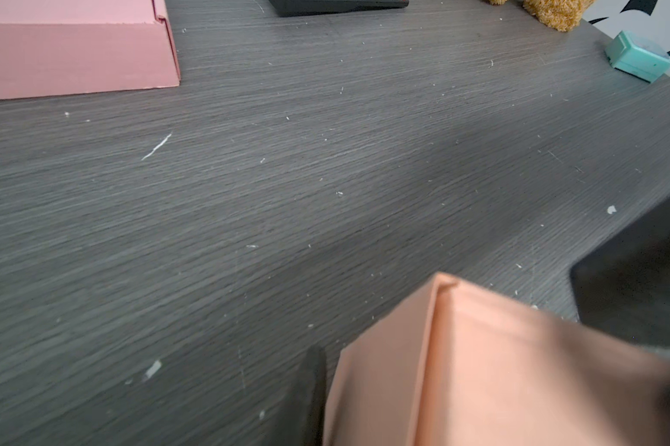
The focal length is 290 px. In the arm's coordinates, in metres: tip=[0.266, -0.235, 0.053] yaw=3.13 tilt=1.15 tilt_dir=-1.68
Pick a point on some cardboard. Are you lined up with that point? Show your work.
Cardboard: at (42, 24)
Where the gripper would land if lowered straight down: (348, 366)
Error right in the picture ≈ -0.166 m
Error up in the picture ≈ 0.146 m
Picture right, in the arm's axes = (cos(yaw), sin(yaw)) = (cos(3.13), sin(3.13)) = (-1.000, 0.012)
Picture up, in the arm's axes = (-sin(yaw), cos(yaw)) = (-0.012, -1.000)
Move = error right · picture right + error up · picture up = -0.166 · (-1.000, 0.012) + 0.146 · (-0.012, -1.000) = (0.164, -0.148) m
New position = tip + move = (0.266, -0.235) + (0.164, -0.148) = (0.430, -0.383) m
Distance to move = √(0.164² + (-0.148)²) = 0.221 m
Lined up (within 0.02 m)? 0.221 ≥ 0.02, so no
